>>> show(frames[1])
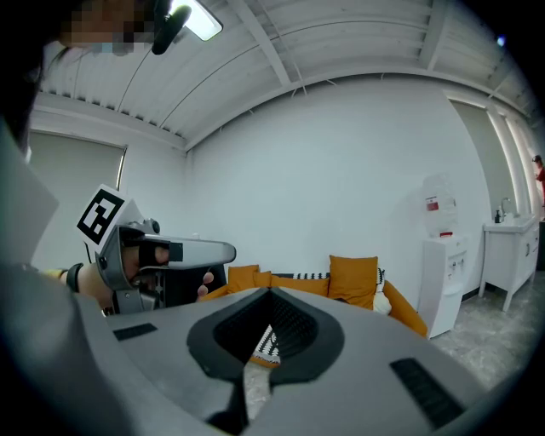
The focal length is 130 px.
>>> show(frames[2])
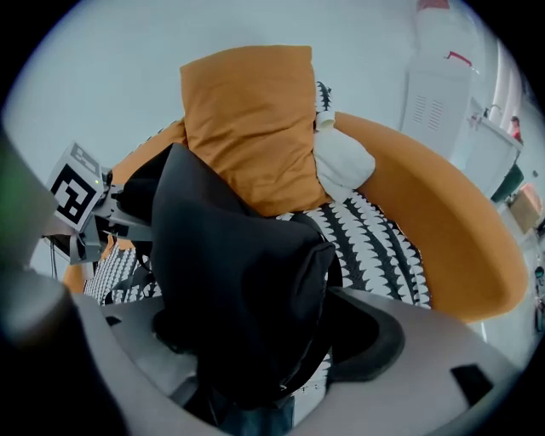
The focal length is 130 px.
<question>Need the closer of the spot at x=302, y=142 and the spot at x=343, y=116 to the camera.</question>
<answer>The spot at x=302, y=142.</answer>
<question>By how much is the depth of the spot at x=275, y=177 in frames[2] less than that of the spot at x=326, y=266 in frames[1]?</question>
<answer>0.79m.</answer>
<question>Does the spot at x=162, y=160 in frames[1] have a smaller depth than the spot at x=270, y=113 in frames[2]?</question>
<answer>No.</answer>
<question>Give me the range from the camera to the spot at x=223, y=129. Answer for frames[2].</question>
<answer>0.23m.</answer>
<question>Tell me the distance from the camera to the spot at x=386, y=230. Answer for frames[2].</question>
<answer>0.19m.</answer>
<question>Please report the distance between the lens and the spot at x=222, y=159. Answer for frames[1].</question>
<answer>1.61m.</answer>
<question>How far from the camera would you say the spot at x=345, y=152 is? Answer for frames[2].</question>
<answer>0.24m.</answer>
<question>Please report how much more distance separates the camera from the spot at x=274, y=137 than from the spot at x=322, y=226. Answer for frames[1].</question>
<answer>0.22m.</answer>
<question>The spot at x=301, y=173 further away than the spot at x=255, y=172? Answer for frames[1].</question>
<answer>No.</answer>
